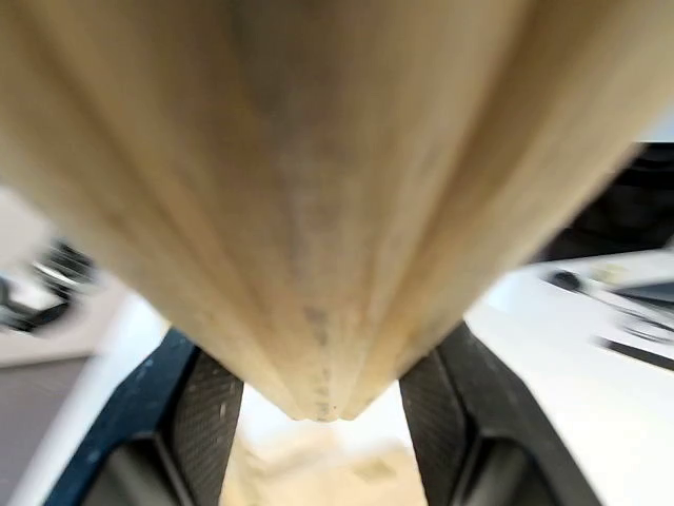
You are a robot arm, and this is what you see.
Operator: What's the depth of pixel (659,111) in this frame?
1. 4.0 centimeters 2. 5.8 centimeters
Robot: 1. 4.0 centimeters
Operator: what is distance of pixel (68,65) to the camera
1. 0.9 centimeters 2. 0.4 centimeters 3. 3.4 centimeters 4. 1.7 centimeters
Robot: 3. 3.4 centimeters
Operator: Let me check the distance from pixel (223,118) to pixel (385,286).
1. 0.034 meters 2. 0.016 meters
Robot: 1. 0.034 meters
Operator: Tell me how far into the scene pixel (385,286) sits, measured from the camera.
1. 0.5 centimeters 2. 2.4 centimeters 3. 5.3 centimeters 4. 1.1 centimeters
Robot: 3. 5.3 centimeters
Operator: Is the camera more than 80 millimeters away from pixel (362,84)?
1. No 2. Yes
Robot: 1. No
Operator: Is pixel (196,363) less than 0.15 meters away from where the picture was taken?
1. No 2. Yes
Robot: 2. Yes
